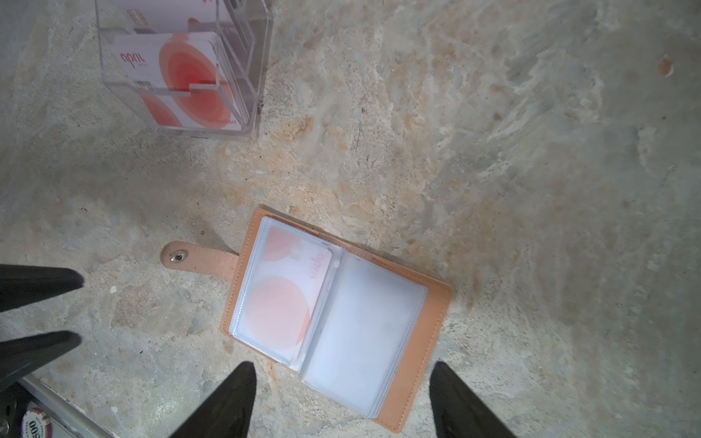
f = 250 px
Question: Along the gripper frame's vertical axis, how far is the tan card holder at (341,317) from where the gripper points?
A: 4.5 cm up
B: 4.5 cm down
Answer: B: 4.5 cm down

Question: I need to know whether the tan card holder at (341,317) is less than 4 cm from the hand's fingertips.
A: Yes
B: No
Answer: B: No

